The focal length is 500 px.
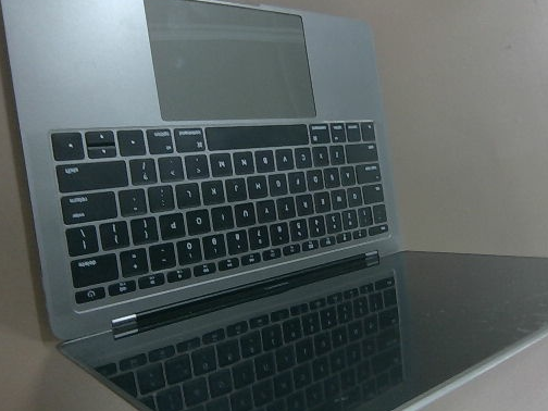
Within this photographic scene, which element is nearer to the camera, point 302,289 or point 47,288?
point 47,288

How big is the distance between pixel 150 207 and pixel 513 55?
1.717ft

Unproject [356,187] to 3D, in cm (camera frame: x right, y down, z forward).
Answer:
(7.1, -1.6, 43.6)

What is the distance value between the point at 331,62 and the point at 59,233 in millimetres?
260

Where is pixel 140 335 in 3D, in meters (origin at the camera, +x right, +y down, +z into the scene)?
(-0.077, 0.075, 0.296)

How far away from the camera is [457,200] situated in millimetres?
537

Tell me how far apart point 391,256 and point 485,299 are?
175 mm

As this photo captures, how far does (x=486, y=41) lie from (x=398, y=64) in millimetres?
172

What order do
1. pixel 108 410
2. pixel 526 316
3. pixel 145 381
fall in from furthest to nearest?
pixel 108 410
pixel 526 316
pixel 145 381

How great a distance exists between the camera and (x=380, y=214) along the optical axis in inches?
17.80

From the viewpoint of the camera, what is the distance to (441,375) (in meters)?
0.18

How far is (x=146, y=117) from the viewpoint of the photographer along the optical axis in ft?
1.08

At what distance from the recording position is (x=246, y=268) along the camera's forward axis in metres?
0.37

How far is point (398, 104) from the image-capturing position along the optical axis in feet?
1.61

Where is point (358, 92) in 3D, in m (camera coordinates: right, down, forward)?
(0.075, -0.101, 0.448)

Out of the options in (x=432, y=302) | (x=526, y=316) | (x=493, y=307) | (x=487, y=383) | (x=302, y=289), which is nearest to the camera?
(x=526, y=316)

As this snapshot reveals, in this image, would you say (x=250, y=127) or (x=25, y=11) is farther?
(x=250, y=127)

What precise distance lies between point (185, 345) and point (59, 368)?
96mm

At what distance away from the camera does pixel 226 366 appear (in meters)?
0.21

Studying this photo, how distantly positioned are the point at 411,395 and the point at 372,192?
0.962ft

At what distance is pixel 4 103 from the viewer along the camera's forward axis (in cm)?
29.1

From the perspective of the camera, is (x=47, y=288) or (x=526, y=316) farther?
(x=47, y=288)

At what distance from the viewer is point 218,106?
36.2cm
